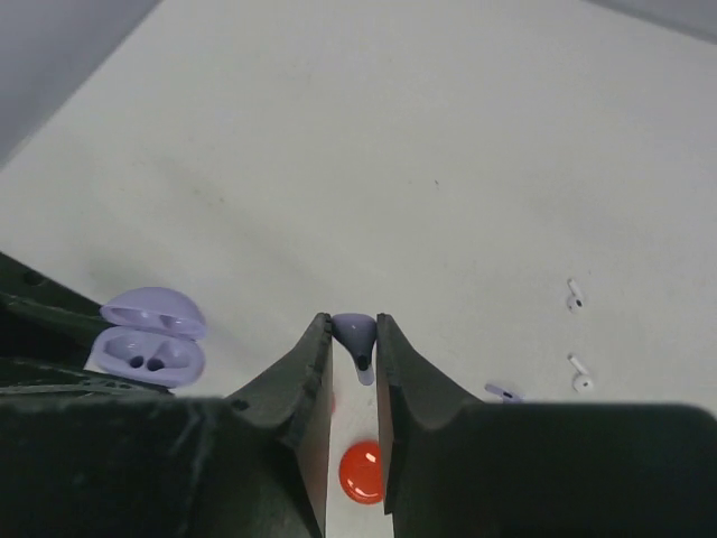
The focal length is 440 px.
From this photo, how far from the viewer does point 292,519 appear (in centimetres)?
6.7

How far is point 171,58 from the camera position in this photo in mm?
567

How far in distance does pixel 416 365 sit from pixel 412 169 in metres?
0.391

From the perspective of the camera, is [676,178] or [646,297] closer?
[646,297]

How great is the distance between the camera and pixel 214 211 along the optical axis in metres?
0.483

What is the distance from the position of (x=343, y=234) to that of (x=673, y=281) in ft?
1.018

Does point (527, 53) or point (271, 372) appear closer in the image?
point (271, 372)

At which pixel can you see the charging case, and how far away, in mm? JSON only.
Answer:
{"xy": [151, 342], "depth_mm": 199}

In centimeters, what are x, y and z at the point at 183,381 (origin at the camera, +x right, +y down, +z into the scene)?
(-8.3, 5.1, 20.3)

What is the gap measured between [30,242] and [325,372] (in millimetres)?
558

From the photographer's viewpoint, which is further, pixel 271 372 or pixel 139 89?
pixel 139 89

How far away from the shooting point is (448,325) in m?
0.406

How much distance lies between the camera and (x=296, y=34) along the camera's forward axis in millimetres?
550

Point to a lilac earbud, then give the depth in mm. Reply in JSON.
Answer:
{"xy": [355, 327], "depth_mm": 143}

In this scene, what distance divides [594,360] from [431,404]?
362mm

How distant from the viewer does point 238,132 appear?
513mm

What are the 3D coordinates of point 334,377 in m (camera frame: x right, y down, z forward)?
(-0.024, 0.098, 0.406)

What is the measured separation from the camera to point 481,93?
0.483 meters

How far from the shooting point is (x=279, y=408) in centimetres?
7.3
